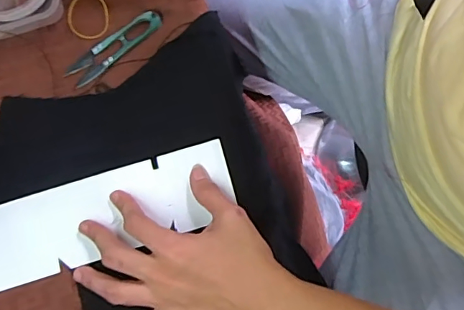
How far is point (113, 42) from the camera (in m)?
0.44
